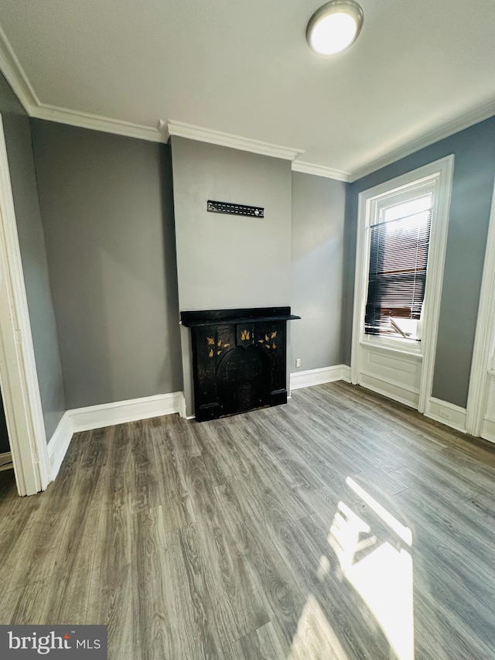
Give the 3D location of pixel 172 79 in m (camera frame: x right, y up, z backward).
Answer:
(-0.53, 1.77, -1.76)

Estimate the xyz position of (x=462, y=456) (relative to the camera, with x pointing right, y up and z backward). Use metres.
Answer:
(1.75, -1.03, -2.04)

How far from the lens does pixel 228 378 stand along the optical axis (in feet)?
8.92

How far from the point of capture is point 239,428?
2502 millimetres

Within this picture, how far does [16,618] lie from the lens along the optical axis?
102 cm

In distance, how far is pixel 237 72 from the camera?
171cm

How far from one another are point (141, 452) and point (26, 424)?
2.78 feet

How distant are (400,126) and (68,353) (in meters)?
3.77

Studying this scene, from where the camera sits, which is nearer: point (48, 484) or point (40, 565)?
point (40, 565)

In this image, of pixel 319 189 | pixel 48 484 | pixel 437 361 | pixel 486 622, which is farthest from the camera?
pixel 319 189

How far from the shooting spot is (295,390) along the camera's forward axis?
11.2 ft

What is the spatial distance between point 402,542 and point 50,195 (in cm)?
351

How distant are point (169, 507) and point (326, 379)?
2.69 m

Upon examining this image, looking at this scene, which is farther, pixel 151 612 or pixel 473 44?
pixel 473 44

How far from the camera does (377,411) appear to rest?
2797 millimetres

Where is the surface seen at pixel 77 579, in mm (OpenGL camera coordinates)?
(-799, -1175, -1175)

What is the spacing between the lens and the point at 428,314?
8.57ft

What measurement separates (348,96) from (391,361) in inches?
105

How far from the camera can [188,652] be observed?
94 cm

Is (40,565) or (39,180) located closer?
(40,565)

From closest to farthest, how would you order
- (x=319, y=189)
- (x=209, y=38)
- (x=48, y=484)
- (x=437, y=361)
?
1. (x=209, y=38)
2. (x=48, y=484)
3. (x=437, y=361)
4. (x=319, y=189)

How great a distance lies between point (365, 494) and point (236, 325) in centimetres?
177

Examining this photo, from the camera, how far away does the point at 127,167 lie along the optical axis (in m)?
2.34
